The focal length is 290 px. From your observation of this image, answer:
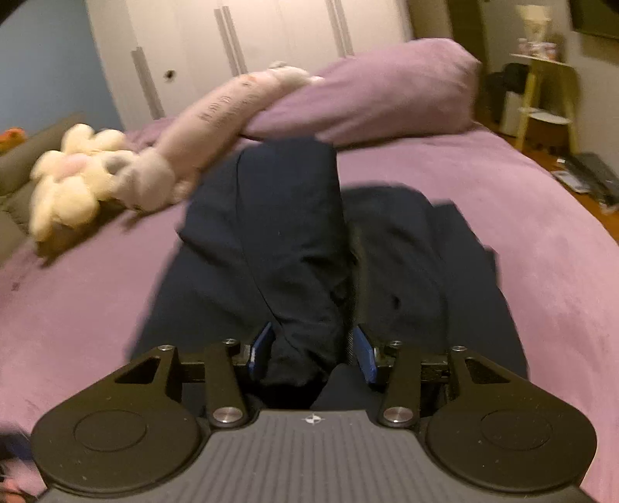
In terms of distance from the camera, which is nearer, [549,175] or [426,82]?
[549,175]

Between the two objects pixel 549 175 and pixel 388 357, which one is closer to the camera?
pixel 388 357

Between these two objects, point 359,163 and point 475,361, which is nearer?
point 475,361

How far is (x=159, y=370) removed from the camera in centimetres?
7.1

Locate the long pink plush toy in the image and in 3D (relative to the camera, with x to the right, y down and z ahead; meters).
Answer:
(228,112), at (-0.215, -0.381, 0.635)

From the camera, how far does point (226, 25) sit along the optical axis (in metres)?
1.470

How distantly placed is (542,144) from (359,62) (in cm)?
166.1

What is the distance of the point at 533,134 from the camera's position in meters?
1.386

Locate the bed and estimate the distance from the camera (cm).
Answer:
(503,201), 34.2 cm

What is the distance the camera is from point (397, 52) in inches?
21.63

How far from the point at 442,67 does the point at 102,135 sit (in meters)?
1.183

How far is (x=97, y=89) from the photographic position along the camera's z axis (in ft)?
5.311

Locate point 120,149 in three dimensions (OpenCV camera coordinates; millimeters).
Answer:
(-757, -449, 881)

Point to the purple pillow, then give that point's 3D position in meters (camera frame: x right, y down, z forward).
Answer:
[387, 92], at (0.161, -0.375, 0.539)

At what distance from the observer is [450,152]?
495 mm

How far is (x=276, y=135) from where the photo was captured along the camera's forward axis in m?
0.648

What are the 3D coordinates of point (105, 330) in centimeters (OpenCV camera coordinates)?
(-32.1, 10.2, 35.3)

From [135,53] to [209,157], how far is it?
6.765 feet

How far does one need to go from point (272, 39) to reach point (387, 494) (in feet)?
7.305

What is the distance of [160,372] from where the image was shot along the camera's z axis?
0.071 meters
